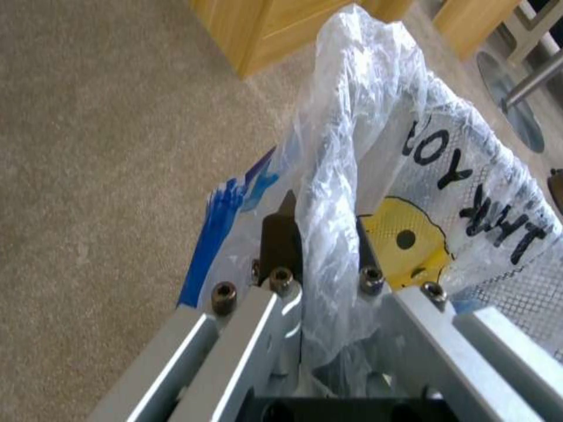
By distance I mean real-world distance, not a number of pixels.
the spot at <516, 26> → the spot at <540, 126> length - 53 cm
the spot at <477, 174> → the spot at <454, 247> length - 5 cm
the spot at <64, 319> → the spot at <19, 264> length - 8 cm
the spot at <516, 26> depth estimate - 189 cm
the spot at <64, 319> z-depth - 36 cm
the spot at <540, 126> depth from viewpoint - 180 cm
lens-to-spot at <454, 247> distance - 23 cm
